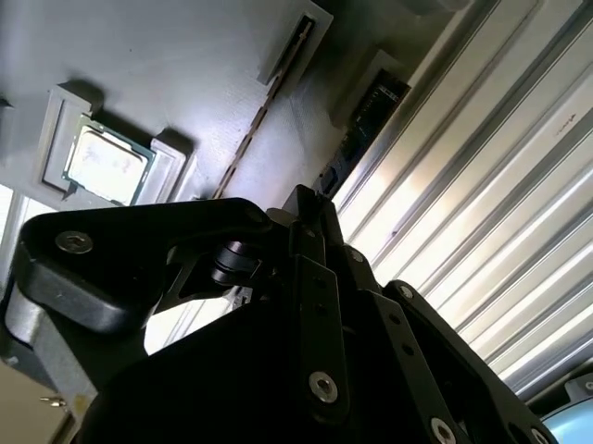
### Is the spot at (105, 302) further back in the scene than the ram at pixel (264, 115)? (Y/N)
N

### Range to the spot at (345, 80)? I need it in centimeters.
16.5

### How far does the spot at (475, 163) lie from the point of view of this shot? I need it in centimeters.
19.0

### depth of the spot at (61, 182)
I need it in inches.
7.2

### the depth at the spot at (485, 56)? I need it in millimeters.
166

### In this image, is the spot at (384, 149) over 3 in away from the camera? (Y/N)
Y

